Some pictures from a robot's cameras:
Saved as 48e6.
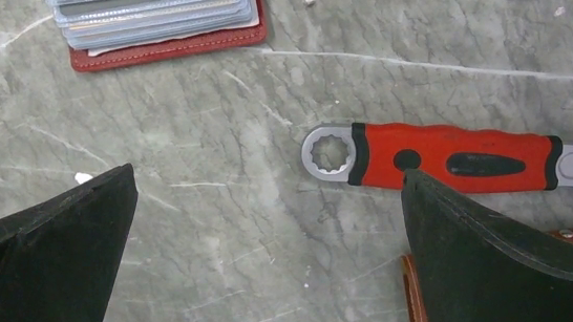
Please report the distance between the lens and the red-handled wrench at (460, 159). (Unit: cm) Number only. 23.4
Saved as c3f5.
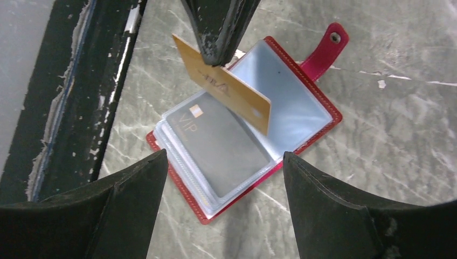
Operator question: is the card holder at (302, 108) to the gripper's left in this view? no
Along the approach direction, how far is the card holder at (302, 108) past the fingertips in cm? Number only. 5.9
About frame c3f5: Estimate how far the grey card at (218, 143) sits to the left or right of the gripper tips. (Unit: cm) 0.7 left
